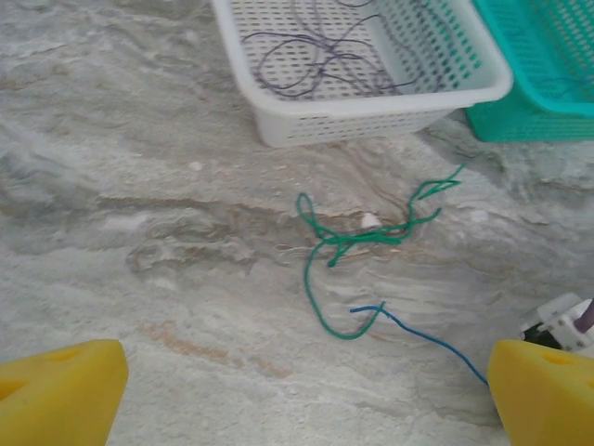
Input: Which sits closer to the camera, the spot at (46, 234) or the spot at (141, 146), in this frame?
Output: the spot at (46, 234)
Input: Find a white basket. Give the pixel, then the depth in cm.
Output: (353, 115), 28.2 centimeters
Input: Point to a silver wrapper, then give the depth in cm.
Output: no silver wrapper in this image
